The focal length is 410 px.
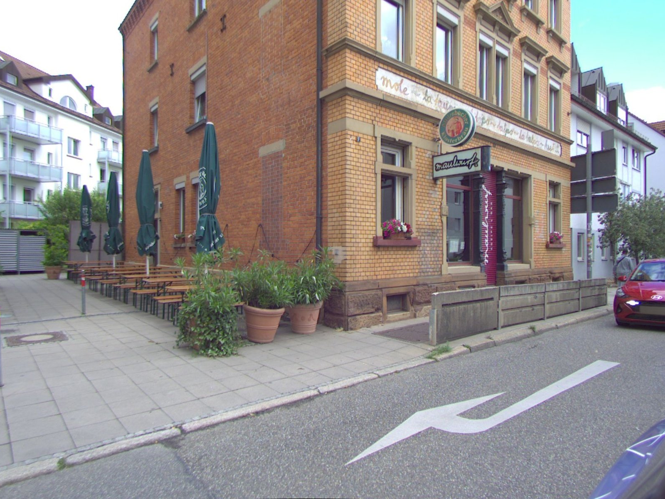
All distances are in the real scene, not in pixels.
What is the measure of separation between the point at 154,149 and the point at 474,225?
11829 millimetres

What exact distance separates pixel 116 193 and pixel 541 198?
13.5 metres

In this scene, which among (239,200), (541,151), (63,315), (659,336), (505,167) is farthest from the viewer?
(541,151)

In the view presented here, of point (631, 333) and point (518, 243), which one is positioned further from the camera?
point (518, 243)

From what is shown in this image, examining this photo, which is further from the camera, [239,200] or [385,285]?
[239,200]

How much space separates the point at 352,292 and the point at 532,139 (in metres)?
8.86

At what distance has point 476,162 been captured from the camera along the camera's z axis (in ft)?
28.8

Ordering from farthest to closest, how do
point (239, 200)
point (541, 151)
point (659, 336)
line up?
1. point (541, 151)
2. point (239, 200)
3. point (659, 336)

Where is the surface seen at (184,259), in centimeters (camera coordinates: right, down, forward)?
(-221, 15, 601)

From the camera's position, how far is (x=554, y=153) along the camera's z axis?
45.2 ft

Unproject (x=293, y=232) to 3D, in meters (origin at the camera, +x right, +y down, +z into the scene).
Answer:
(-0.86, -0.35, 8.96)

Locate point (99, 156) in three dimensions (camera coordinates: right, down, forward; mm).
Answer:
(-23422, -8965, 40125)

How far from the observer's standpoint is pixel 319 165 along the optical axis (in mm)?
8110

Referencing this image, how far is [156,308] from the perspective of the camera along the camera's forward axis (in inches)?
379

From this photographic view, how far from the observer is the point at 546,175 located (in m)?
13.7

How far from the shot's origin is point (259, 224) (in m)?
9.98

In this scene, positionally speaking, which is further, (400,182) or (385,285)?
(400,182)

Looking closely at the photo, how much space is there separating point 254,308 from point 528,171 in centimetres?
1003

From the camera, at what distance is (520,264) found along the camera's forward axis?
12451mm

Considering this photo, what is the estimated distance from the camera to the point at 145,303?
10204 mm

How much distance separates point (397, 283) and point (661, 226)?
883 inches

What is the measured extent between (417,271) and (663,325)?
5.26 meters

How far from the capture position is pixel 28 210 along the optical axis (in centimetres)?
3094
